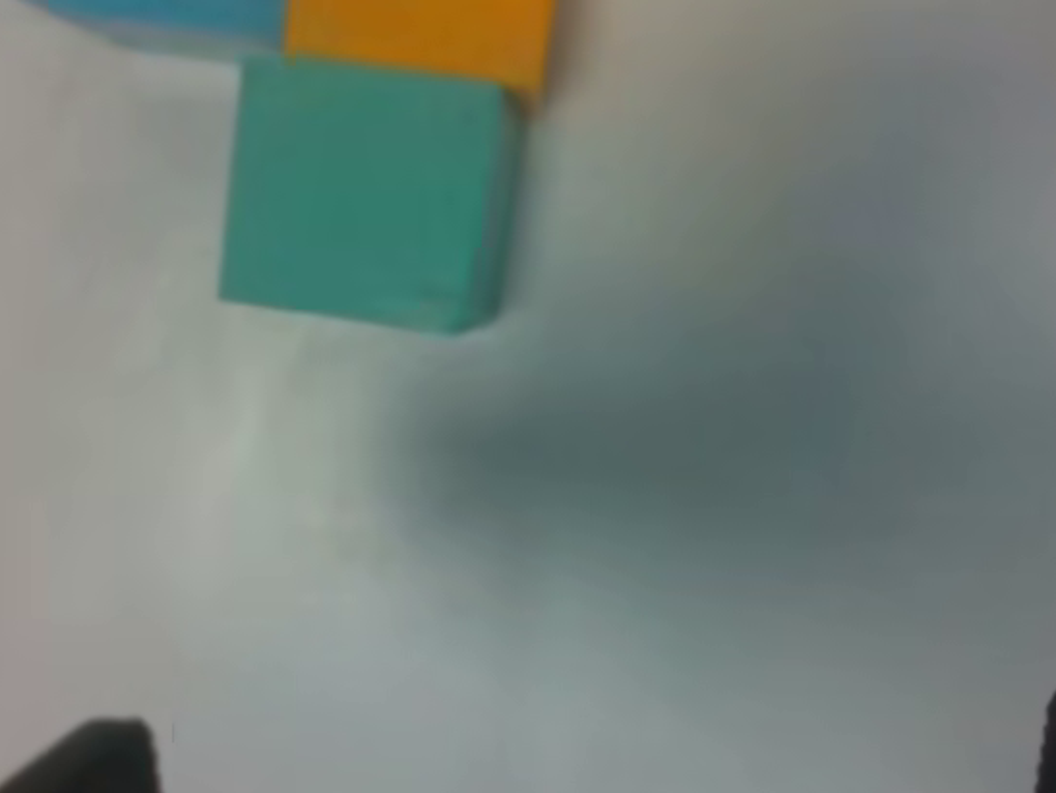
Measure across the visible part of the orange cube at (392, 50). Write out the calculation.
Actual size ~ 3.9 cm
Opposite edges: (285, 50), (548, 50)
Size in pixels = 548 - 285 = 263 px
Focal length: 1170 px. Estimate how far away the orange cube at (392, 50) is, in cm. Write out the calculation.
Distance from the camera = focal length * actual size / size in pixels = 1170 * 3.9 / 263 = 17.3 cm
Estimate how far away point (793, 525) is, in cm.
22.4
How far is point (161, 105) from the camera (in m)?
0.214
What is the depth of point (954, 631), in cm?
22.6
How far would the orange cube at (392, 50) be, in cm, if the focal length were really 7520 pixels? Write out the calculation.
Distance from the camera = focal length * actual size / size in pixels = 7520 * 3.9 / 263 = 111.5 cm
